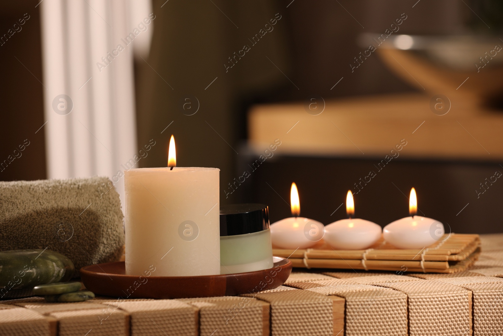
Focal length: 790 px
The segment joining the cosmetic jar seen at 245,238 and the white pillar candle seen at 172,220 has a length of 0.064 m.
Taking depth into account, the brown wooden tray seen at 180,285 and the black jar lid seen at 243,219 are 0.077 m apart.
The camera's distance to the woven bamboo placemat seen at 392,256 comes out to 0.670 m.
The camera's distance to the white pillar candle seen at 172,220 comes out to 0.569 m.
The distance of the woven bamboo placemat seen at 392,256 from the green massage stone seen at 70,297 is about 0.271 m.
The cosmetic jar seen at 245,238 sits 0.604 m from the camera.
In camera coordinates, the black jar lid seen at 243,219 has a depth of 0.603 m.
The camera is separated from the brown wooden tray seen at 180,285 by 0.557 m.
